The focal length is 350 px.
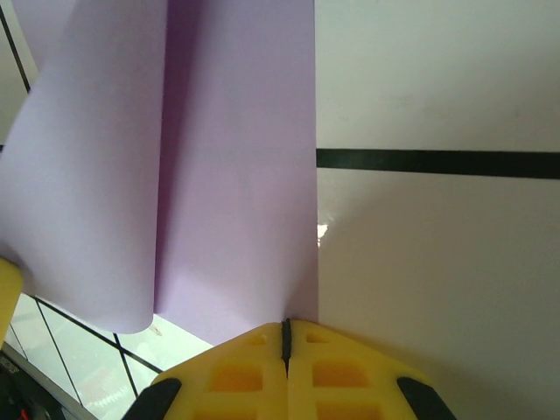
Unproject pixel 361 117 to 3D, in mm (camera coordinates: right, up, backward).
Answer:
(15, 17, -62)

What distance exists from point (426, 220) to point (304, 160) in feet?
0.086

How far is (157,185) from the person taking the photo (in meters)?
0.099

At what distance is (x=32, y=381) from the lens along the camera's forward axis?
0.331 meters

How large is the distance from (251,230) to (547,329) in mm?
62

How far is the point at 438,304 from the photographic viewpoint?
0.066 metres

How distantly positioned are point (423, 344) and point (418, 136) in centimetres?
4.3

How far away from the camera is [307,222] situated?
0.077 m

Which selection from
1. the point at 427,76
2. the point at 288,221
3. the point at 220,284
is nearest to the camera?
the point at 427,76

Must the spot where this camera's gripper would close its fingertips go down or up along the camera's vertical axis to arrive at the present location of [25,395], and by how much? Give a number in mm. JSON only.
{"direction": "down", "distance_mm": 145}

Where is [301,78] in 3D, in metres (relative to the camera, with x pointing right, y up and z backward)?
(0.004, 0.026, -0.065)

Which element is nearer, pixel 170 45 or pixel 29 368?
pixel 170 45

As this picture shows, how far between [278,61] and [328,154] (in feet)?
0.067

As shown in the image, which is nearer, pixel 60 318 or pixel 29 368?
pixel 60 318

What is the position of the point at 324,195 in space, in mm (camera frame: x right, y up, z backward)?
(9, 4, -72)

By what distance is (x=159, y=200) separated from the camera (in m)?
0.106

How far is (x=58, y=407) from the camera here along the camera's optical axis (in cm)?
30.7

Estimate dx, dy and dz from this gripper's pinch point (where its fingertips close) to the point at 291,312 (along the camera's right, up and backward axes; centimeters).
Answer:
(0.1, 0.8, 0.2)

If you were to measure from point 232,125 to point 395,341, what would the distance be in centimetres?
6.0

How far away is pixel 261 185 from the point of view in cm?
8.1

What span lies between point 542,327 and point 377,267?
0.029m

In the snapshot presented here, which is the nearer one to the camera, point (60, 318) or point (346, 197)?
point (346, 197)

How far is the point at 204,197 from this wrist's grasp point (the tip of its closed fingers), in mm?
45

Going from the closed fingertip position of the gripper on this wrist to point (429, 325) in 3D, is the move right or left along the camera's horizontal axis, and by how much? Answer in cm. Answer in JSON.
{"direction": "right", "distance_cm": 2.8}

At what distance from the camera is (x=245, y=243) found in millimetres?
91

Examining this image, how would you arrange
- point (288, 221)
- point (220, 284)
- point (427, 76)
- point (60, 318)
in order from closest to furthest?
point (427, 76), point (288, 221), point (220, 284), point (60, 318)

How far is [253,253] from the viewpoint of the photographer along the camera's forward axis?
91 millimetres
